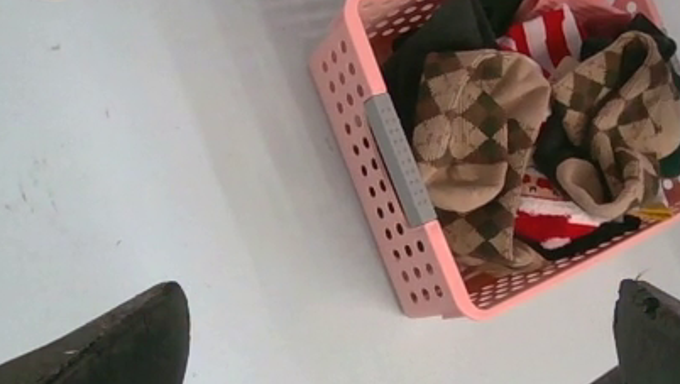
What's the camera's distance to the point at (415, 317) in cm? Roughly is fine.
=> 47 cm
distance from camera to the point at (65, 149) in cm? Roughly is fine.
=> 42 cm
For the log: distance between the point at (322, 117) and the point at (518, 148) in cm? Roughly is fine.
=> 14 cm
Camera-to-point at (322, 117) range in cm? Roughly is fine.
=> 50 cm
